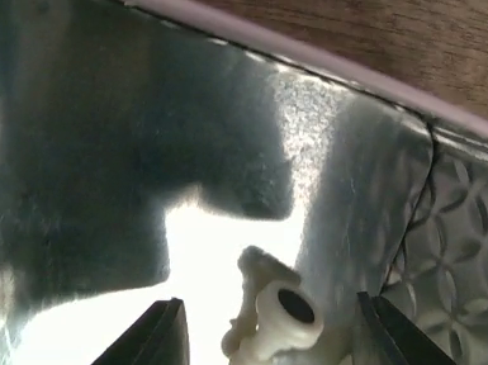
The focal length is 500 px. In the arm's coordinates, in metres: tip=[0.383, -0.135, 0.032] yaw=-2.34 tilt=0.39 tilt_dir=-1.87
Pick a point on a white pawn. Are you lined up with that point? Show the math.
White pawn: pixel (290, 320)
Where the gripper would land: (263, 313)
Error right in the image: about 0.006 m
Error up in the image: about -0.002 m
Image right, in the arm's axes = (cos(yaw), sin(yaw)) = (cos(-2.34), sin(-2.34)) = (-0.696, -0.718)
Image up, in the arm's axes = (-sin(yaw), cos(yaw)) = (0.718, -0.696)
Move = error right * image right + error up * image up = 0.006 * (-0.696, -0.718) + (-0.002) * (0.718, -0.696) = (-0.006, -0.003) m
Goal = tip + move = (0.383, -0.135) + (-0.006, -0.003) = (0.377, -0.138) m
Length of the move = sqrt((-0.006)^2 + (-0.003)^2) = 0.007 m
Lined up (within 0.02 m)? 0.007 < 0.02, so yes
